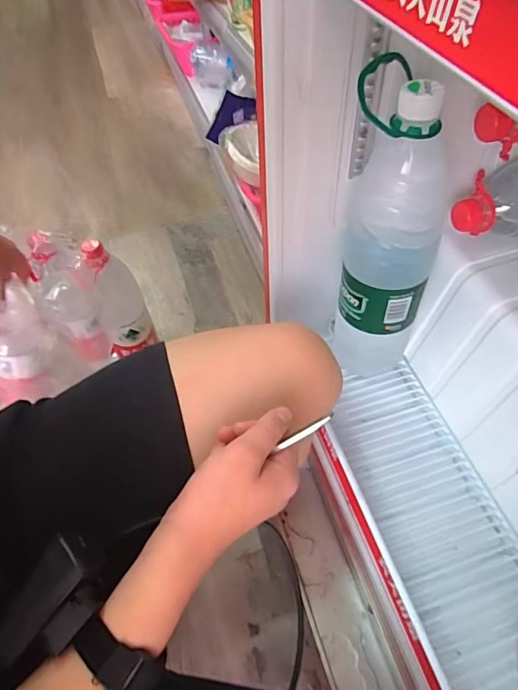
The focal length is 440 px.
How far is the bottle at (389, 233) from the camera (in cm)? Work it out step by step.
Endpoints: (399, 53), (367, 376)
Actual span ≈ 32.9 cm
Span in pixels = √((399 - 367)² + (376 - 53)²) = 325 px
Depth = focal length · actual span / span in pixels = 440 · 32.9 / 325 = 44.5 cm
